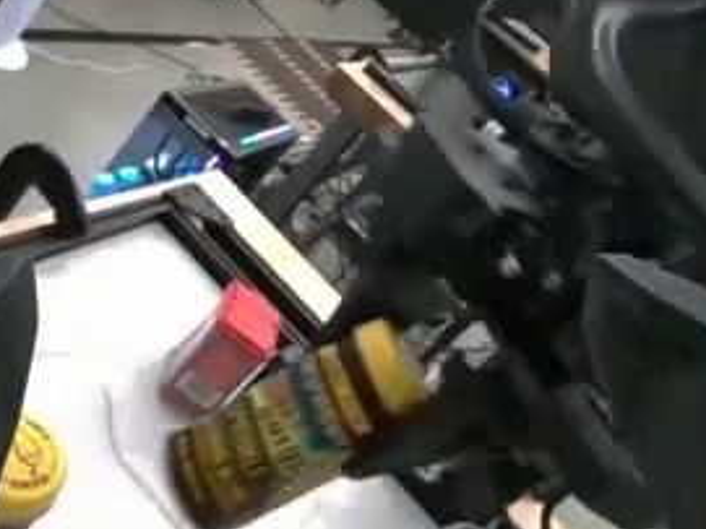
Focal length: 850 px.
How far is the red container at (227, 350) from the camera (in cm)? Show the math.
True span ≈ 9.8 cm
Edge pixels: (177, 407), (267, 301)
Apparent span = √((267 − 177)² + (407 − 301)²) = 139 px
Distance from the camera = focal length × true span / apparent span = 850 × 9.8 / 139 = 59.9 cm
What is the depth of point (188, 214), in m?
0.80
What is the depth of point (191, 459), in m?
0.35
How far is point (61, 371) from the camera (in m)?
0.56
